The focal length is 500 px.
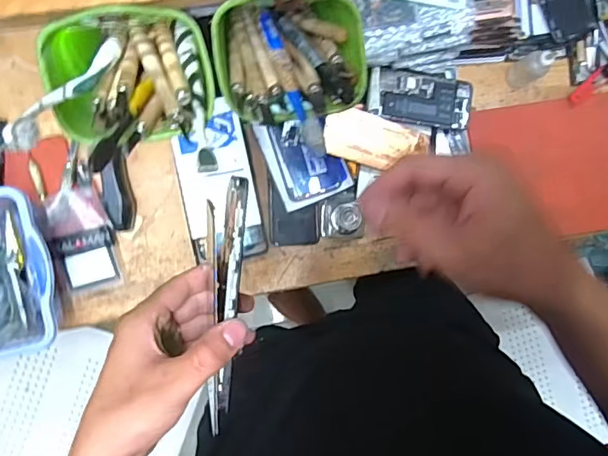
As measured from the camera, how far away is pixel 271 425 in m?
0.467

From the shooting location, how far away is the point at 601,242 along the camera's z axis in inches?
49.96

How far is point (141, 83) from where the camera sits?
1.216 ft

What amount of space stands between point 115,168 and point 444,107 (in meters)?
0.449

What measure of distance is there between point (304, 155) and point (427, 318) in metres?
0.296

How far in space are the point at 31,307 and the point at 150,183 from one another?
0.690ft

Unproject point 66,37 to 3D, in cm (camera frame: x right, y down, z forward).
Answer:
(-16.8, -13.5, 36.3)

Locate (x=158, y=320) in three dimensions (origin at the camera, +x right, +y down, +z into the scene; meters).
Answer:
(-0.102, 0.065, 0.361)

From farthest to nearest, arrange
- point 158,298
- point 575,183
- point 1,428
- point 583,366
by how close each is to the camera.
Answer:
point 1,428, point 575,183, point 158,298, point 583,366

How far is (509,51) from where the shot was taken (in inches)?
27.24

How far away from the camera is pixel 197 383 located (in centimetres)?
32.5

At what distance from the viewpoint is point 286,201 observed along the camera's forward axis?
0.691 m

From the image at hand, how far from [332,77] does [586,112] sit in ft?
1.814

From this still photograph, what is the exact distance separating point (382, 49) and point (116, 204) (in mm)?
394

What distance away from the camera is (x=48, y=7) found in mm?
307

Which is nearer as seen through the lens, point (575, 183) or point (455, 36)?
point (455, 36)

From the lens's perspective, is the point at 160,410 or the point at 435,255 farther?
the point at 160,410

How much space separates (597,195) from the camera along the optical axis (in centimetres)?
73.9

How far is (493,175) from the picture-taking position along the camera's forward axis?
27.4 centimetres

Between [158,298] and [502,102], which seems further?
[502,102]

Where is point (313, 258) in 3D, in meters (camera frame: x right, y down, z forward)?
(0.015, 0.043, 0.708)

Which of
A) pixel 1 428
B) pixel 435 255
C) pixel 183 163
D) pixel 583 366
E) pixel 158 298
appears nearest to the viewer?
pixel 435 255

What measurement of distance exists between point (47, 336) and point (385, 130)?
0.510 meters
